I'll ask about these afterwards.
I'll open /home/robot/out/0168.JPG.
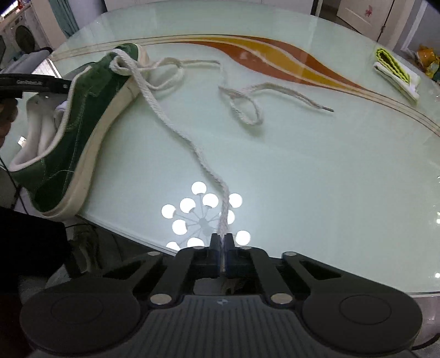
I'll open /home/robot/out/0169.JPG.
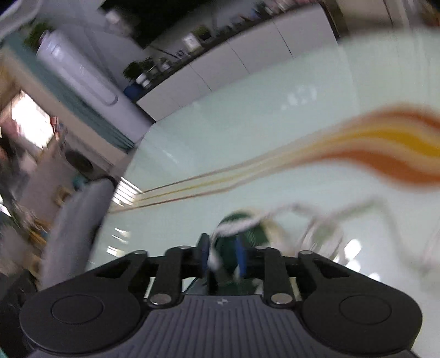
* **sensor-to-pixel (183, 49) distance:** 1755 millimetres.
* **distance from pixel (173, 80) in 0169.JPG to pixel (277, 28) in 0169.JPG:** 1064 millimetres.
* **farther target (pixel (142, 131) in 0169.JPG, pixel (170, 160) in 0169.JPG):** Pixel (142, 131) in 0169.JPG.
